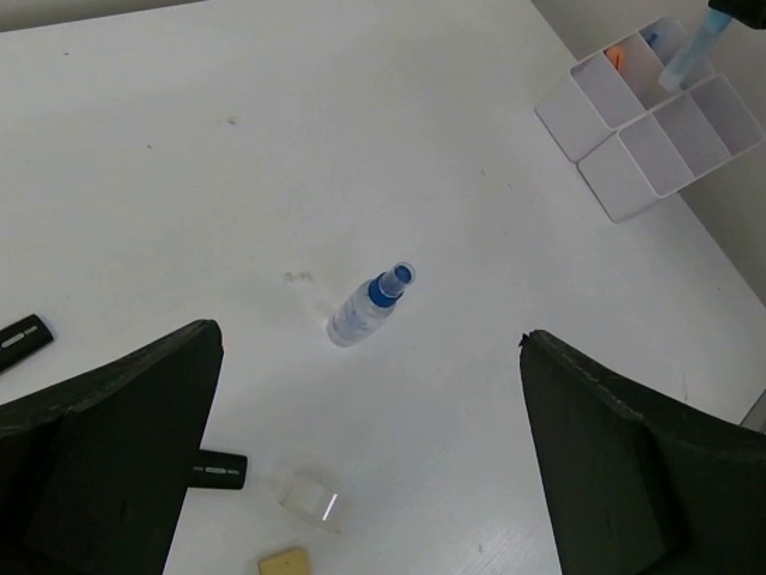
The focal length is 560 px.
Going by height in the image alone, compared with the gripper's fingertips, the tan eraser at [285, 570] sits lower.
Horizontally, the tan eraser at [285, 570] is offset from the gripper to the left.
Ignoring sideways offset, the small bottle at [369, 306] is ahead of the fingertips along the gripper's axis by 15.8 cm.
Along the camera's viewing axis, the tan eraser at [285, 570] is 38.3 cm out.
